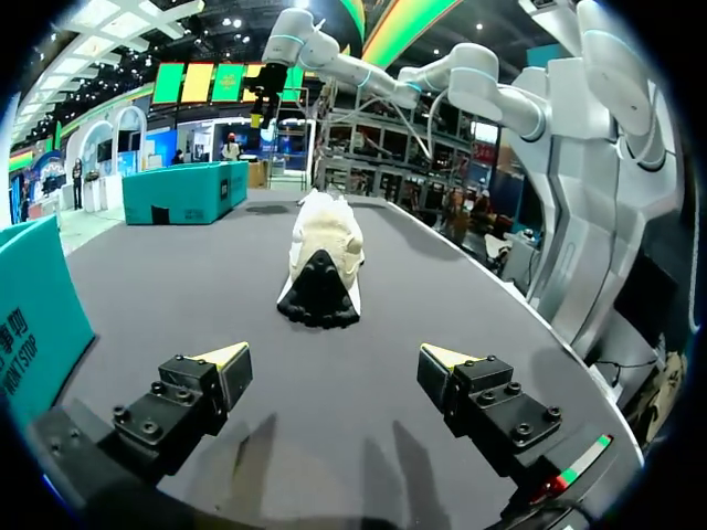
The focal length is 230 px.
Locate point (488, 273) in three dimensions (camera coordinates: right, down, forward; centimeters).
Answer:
(31.6, 2.3, 44.2)

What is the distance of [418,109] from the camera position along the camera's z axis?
2.17m

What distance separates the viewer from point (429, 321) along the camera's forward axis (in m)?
0.27

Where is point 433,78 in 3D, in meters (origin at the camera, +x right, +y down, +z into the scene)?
(0.270, -0.557, 0.506)

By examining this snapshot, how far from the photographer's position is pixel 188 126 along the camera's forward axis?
4045 millimetres

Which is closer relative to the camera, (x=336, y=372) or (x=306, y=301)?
(x=336, y=372)

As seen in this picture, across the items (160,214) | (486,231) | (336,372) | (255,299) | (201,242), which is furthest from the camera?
(486,231)

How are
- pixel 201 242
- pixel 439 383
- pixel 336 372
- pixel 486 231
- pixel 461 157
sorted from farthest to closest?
pixel 486 231 → pixel 461 157 → pixel 201 242 → pixel 336 372 → pixel 439 383

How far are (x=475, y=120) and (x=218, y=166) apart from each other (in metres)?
3.17

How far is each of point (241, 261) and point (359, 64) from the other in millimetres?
719

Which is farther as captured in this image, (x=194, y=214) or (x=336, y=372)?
(x=194, y=214)

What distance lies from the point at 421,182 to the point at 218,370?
297.5 centimetres

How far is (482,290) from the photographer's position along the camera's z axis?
0.36 meters

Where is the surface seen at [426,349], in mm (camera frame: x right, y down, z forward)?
(43, 45, 111)

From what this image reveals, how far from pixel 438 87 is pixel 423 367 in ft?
2.52

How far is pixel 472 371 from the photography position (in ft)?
0.24

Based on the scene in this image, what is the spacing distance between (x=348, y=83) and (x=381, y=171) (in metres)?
1.93

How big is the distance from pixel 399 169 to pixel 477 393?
2765mm

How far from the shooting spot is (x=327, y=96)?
2112 millimetres

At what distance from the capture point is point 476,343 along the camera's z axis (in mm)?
231

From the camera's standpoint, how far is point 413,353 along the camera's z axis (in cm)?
21.5

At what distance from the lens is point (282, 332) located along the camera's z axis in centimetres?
22.4

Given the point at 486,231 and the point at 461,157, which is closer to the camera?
the point at 461,157
